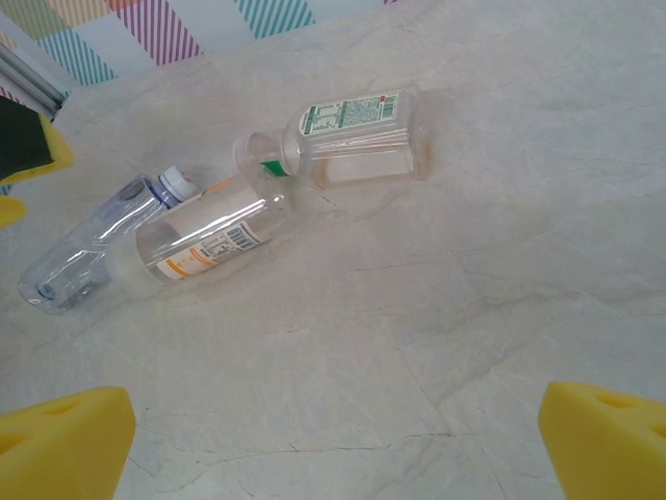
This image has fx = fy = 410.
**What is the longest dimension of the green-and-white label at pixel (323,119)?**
7.4 cm.

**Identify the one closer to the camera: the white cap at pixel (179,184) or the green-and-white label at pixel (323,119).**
The green-and-white label.

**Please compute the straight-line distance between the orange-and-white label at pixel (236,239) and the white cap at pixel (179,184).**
10.5 cm.

